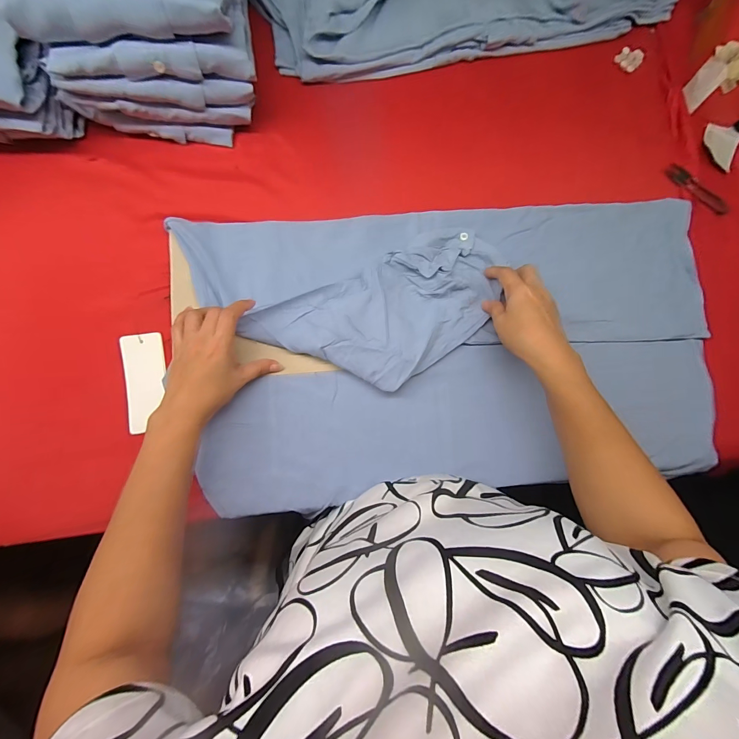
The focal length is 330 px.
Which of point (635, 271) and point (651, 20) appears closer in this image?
point (635, 271)

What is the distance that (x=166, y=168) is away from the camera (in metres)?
0.455

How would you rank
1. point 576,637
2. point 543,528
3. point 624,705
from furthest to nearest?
1. point 543,528
2. point 576,637
3. point 624,705

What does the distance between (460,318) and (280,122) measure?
1.231 ft

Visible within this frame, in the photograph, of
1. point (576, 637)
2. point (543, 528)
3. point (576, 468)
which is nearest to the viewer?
point (576, 637)

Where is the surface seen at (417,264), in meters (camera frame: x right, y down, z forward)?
(0.059, -0.129, 0.412)

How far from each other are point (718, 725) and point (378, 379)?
0.325 metres

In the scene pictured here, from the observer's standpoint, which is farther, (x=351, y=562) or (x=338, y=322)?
(x=338, y=322)

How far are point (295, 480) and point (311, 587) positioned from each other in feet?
0.651

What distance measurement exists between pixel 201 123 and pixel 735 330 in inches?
31.51

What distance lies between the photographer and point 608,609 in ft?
0.579

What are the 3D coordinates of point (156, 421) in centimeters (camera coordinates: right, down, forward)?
(-21.3, 5.2, 33.5)

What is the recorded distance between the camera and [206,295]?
1.372 feet

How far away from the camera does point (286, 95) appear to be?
0.473 m

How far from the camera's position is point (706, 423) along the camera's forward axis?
43.1 cm

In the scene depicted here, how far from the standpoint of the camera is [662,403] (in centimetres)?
45.2

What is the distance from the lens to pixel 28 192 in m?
0.426

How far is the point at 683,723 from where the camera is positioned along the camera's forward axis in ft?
0.438

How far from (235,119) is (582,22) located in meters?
0.527

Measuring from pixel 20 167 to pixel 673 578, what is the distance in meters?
0.770

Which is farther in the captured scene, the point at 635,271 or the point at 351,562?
the point at 635,271

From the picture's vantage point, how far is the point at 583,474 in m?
0.336

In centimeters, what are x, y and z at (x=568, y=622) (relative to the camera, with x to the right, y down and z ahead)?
(10.3, 13.1, 17.3)
